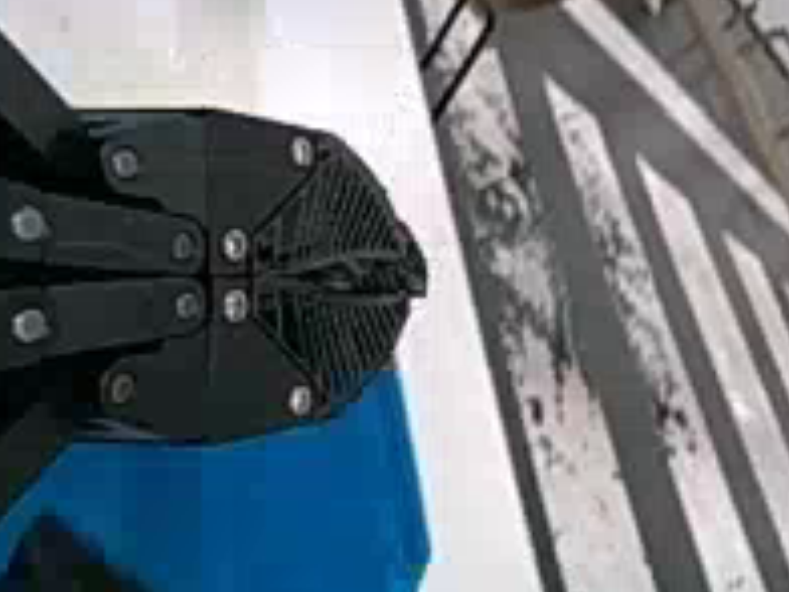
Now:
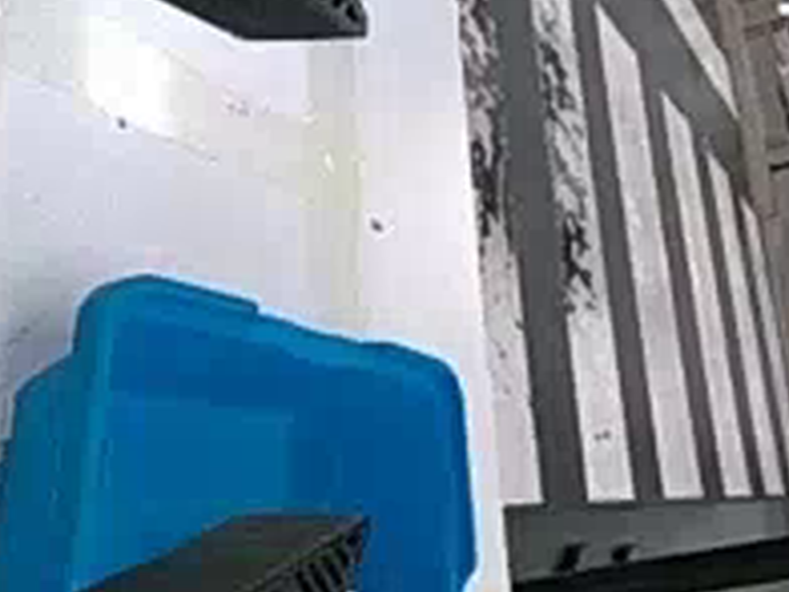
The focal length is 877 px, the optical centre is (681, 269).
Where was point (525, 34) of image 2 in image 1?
[569, 192]
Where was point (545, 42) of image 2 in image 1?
[591, 196]
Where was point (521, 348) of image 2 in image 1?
[623, 500]
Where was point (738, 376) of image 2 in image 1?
out of view
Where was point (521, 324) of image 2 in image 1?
[618, 474]
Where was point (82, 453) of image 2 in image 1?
out of view
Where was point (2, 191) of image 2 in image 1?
out of view
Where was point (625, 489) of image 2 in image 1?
out of view
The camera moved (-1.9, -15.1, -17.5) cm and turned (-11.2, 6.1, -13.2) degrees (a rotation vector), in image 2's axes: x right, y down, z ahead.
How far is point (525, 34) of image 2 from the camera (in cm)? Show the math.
In image 1: (569, 192)
Lens distortion: small
Without the rotation = (569, 192) rotated by (11.2, -6.1, 13.2) degrees = (509, -25)
Shift in y = -25 − 34 = -59 px
Pixels from centre = -25 − 269 = -294 px
Depth = (focal length × move down − pixels from centre × move ahead) ÷ shift = (877 × (-15.1) − (-294) × (-17.5)) ÷ (-59) = (-13242.7 − 5145) ÷ (-59) = -18387.7 ÷ (-59) = 311.7 cm
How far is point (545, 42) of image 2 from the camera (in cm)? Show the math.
In image 1: (591, 196)
Lens distortion: small
Without the rotation = (591, 196) rotated by (11.2, -6.1, 13.2) degrees = (531, -14)
Shift in y = -14 − 42 = -56 px
Pixels from centre = -14 − 269 = -283 px
Depth = (focal length × move down − pixels from centre × move ahead) ÷ shift = (877 × (-15.1) − (-283) × (-17.5)) ÷ (-56) = (-13242.7 − 4952.5) ÷ (-56) = -18195.2 ÷ (-56) = 324.9 cm
